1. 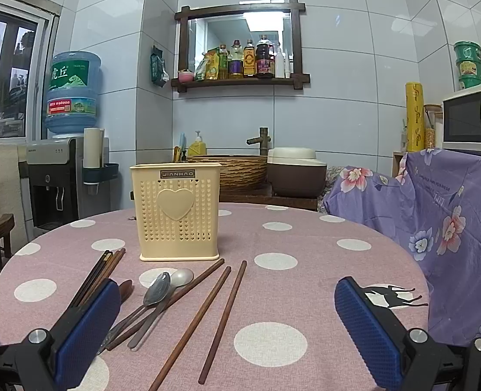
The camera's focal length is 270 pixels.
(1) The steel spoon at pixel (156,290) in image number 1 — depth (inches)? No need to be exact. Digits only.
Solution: 12
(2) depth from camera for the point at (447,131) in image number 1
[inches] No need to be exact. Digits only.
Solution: 34
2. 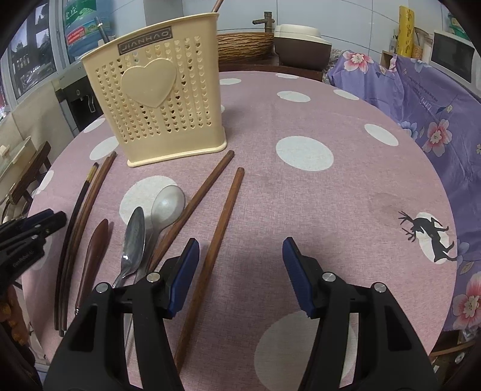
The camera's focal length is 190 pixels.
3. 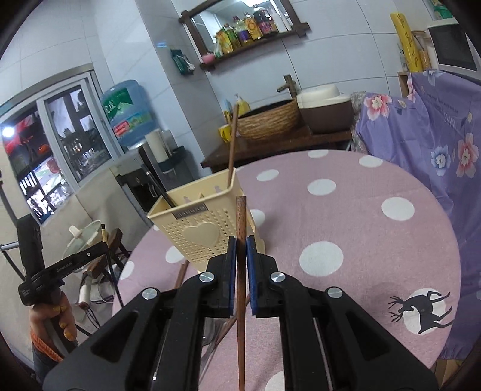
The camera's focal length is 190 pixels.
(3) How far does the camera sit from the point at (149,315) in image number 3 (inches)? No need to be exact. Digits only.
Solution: 2
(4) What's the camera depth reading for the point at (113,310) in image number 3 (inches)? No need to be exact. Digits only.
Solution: 12
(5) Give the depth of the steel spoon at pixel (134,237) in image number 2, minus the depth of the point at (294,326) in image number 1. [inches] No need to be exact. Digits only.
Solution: -5
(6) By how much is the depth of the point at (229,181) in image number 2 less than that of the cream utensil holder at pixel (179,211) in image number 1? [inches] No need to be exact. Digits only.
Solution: 9
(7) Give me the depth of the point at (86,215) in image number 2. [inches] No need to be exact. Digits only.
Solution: 6
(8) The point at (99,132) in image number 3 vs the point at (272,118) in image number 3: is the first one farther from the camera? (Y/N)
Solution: Y
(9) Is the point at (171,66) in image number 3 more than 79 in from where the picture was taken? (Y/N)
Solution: N
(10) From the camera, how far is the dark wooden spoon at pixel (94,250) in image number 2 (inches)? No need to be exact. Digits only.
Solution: 5
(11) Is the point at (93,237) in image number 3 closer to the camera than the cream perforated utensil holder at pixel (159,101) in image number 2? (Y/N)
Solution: N
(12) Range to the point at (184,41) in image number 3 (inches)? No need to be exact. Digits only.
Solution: 36
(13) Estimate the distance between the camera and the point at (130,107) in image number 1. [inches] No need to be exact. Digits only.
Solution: 44
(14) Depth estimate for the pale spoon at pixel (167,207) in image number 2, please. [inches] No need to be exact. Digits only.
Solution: 6
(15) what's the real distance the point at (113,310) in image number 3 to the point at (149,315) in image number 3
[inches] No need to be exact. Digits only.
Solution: 17
